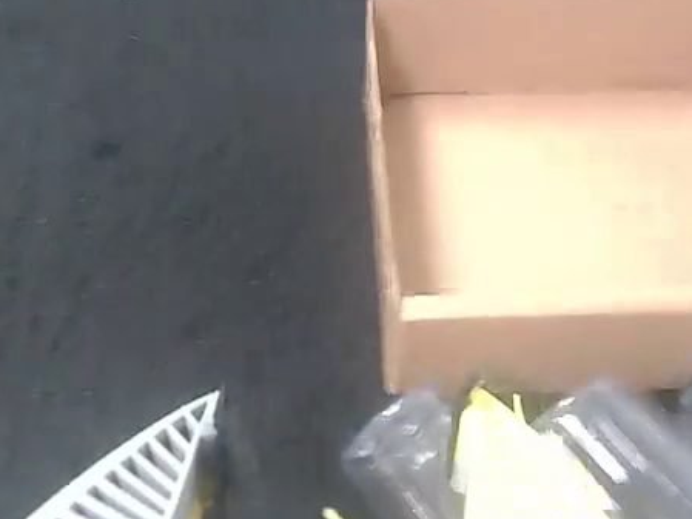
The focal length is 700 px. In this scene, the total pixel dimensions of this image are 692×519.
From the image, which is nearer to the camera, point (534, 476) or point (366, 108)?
point (534, 476)

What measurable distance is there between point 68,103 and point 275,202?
12.4cm

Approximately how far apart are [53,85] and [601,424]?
0.292 metres

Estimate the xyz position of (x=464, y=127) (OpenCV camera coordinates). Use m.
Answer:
(0.051, -0.057, 0.308)

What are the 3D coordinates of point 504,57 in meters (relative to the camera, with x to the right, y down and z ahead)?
(0.067, -0.085, 0.305)

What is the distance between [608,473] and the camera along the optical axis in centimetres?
18.5

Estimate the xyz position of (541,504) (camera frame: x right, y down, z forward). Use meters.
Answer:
(0.026, 0.033, 0.095)

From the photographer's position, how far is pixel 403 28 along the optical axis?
29.5 centimetres

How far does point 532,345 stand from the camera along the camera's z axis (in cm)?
20.9

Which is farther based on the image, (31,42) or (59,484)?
(31,42)

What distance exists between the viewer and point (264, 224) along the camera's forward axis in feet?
0.938

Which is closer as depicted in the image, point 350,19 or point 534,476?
point 534,476

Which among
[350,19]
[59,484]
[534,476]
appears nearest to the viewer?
[534,476]

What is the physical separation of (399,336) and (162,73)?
20.7 centimetres

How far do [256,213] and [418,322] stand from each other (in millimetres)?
113

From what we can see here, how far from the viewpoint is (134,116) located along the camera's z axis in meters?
0.327

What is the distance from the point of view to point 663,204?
0.280m

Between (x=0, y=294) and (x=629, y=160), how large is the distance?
258 mm

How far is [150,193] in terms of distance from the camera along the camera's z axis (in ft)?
0.980

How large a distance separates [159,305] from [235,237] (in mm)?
41

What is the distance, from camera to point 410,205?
284mm

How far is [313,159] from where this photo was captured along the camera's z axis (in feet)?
1.002

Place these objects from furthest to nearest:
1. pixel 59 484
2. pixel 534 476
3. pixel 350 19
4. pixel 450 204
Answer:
1. pixel 350 19
2. pixel 450 204
3. pixel 59 484
4. pixel 534 476
